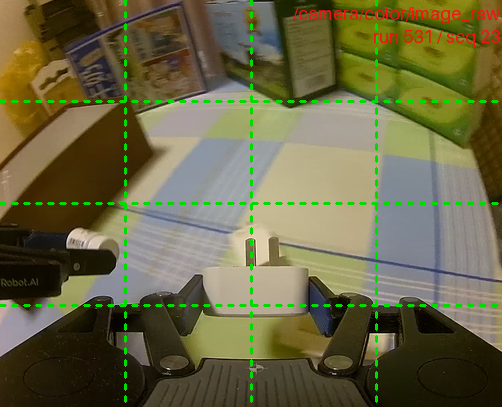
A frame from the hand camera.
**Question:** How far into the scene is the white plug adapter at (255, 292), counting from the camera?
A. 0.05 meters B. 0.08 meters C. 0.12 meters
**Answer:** C

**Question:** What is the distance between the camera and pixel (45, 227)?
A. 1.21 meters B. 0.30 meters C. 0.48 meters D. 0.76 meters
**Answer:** B

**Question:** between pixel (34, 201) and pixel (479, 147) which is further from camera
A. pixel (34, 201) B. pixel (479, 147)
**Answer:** B

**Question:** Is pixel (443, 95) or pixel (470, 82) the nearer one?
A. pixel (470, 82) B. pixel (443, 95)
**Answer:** A

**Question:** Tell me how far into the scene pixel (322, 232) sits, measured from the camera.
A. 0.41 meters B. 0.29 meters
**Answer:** B

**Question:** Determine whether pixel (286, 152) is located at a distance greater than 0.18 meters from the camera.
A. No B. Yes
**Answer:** B

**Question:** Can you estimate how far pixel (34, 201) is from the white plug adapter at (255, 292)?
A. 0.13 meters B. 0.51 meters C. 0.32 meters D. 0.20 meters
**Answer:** C

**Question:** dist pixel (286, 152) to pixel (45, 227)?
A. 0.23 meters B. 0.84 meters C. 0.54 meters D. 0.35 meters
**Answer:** D

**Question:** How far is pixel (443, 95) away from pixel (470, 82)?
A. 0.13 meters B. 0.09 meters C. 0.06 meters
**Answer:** C

